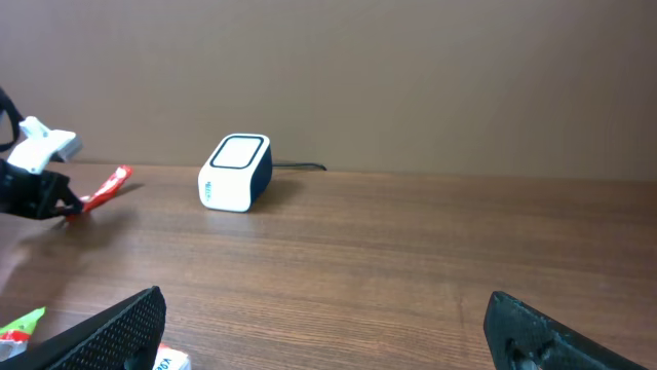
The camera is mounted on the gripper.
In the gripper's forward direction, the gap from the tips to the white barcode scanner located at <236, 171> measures 0.39 metres.
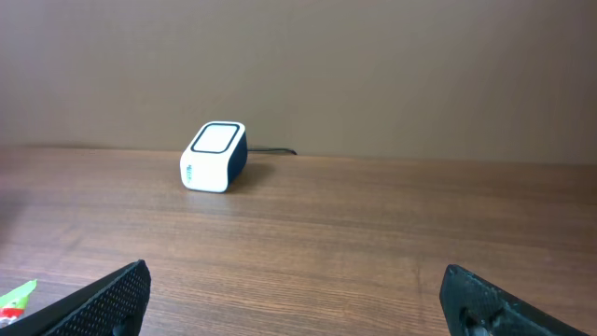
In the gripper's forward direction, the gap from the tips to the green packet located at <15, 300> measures 0.13 metres.
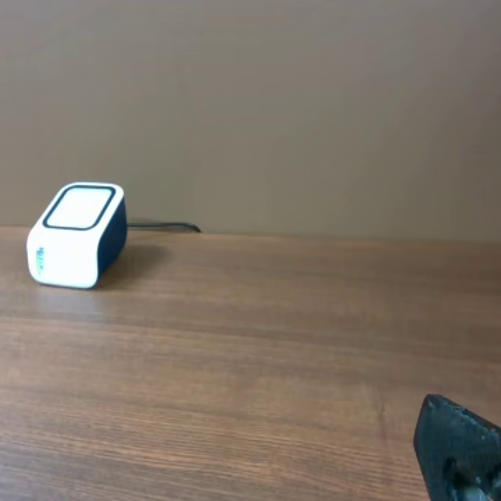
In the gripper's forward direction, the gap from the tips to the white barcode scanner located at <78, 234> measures 0.39 metres.
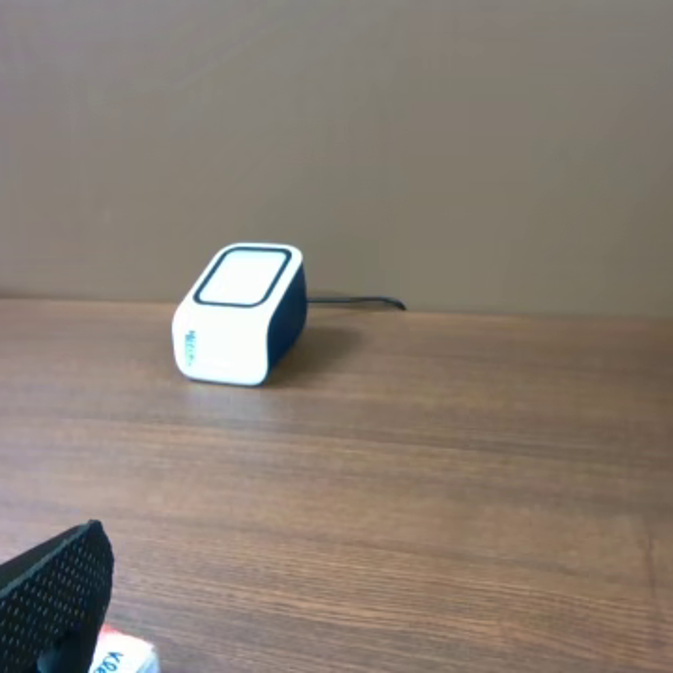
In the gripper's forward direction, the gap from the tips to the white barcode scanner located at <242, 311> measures 0.39 metres.
